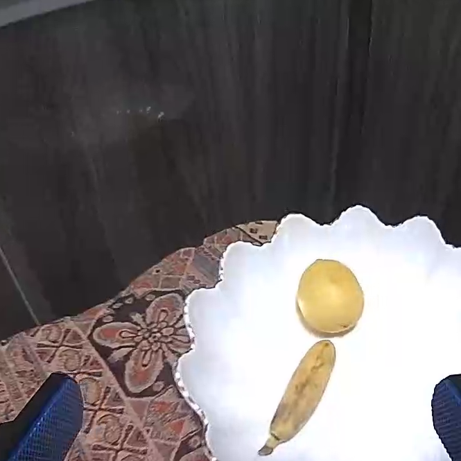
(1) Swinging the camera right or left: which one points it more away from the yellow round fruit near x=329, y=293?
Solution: left
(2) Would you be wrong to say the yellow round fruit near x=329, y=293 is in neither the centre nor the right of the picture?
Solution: yes
